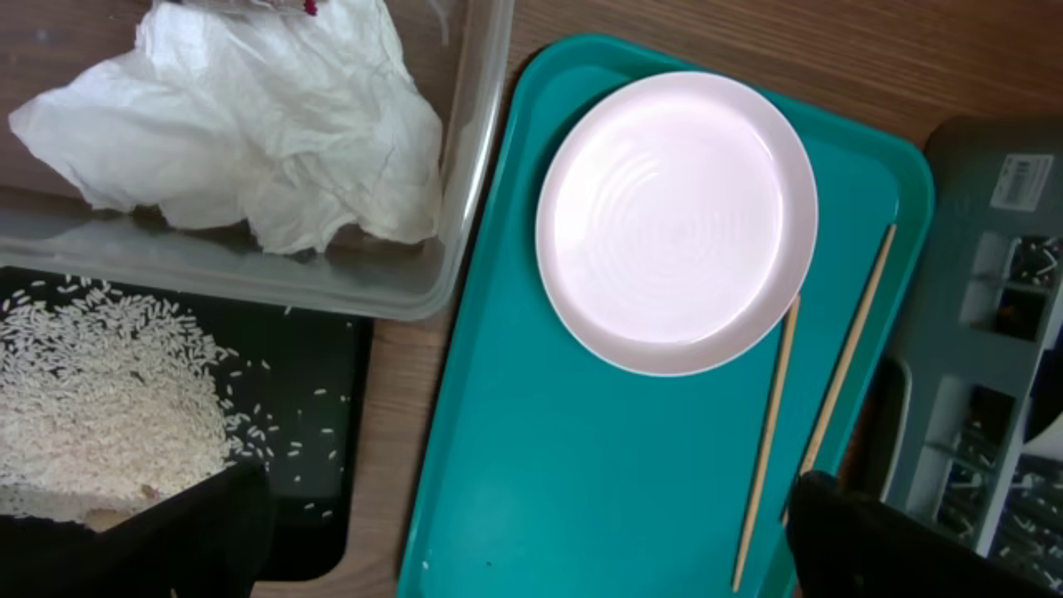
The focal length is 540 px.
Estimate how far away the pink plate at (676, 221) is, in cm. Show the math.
Actual size ≈ 18.6 cm
Opposite edges: (676, 73), (676, 374)
Apparent size = 374 - 73 = 301 px
Distance = focal length * actual size / apparent size = 540 * 18.6 / 301 = 33.4 cm
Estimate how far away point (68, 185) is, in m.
0.282
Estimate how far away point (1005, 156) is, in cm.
32.3
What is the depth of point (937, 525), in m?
0.361
